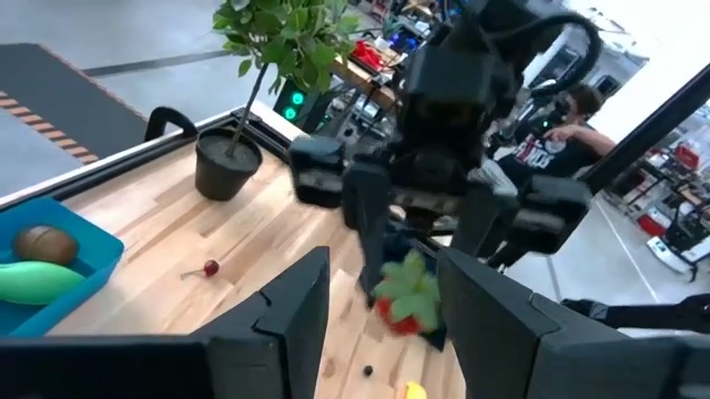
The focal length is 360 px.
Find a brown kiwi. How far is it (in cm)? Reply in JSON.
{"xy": [41, 241], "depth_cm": 42.8}
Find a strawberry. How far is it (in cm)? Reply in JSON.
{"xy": [405, 302], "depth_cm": 16.9}
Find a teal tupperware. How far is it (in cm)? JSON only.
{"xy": [102, 249], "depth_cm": 46.4}
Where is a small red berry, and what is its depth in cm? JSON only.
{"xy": [211, 267], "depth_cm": 55.5}
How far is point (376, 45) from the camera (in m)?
2.27
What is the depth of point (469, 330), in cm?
8.4
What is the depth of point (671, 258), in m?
5.08
